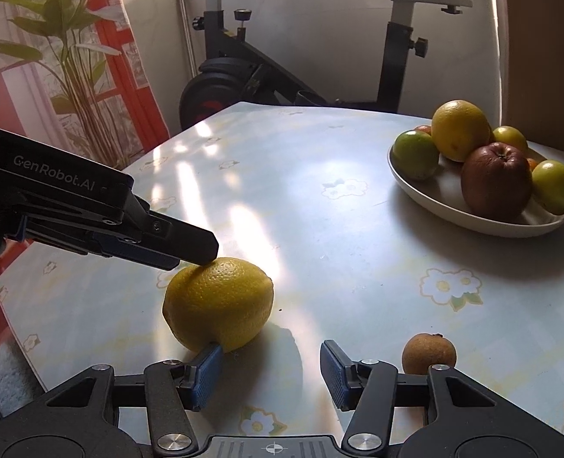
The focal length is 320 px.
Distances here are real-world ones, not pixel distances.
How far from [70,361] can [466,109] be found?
38.2 cm

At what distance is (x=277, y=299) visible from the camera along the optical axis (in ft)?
0.700

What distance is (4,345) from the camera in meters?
0.228

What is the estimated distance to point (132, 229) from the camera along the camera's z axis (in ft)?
0.410

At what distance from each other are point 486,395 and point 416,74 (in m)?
1.118

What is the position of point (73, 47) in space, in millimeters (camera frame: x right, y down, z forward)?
(-498, -470, 584)

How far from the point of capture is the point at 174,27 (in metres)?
1.161

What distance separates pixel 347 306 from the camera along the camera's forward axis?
0.653ft

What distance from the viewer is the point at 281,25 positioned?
106.0 cm

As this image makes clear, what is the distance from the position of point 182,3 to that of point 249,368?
1.501 meters

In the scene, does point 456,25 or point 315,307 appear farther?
point 456,25

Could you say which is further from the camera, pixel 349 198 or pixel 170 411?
pixel 349 198

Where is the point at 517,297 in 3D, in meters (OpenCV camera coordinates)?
(0.160, 0.040, 0.174)

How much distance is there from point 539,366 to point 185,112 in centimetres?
126.7

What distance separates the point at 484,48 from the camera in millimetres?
754

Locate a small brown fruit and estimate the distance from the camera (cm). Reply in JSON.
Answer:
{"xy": [428, 353], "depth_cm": 13.7}

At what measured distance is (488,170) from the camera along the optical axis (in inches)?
8.25

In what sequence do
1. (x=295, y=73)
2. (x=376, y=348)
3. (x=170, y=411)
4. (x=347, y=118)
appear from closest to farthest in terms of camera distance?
(x=170, y=411) < (x=376, y=348) < (x=347, y=118) < (x=295, y=73)
